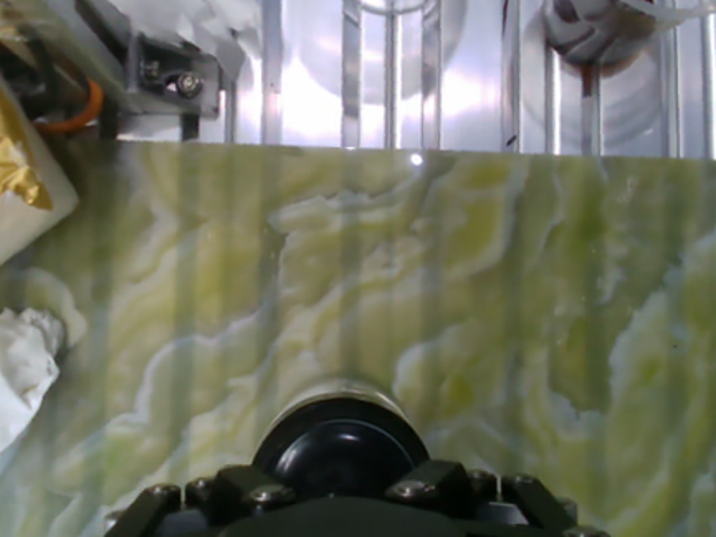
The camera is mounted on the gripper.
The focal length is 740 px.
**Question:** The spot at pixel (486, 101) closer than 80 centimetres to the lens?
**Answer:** Yes.

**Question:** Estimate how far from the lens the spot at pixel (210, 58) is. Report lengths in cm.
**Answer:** 35.4

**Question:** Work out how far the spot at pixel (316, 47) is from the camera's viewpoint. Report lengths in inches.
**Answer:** 14.5

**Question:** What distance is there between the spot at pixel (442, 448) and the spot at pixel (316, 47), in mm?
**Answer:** 205

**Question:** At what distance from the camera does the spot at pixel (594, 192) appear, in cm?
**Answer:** 36.7

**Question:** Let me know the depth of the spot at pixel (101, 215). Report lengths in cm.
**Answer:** 35.7

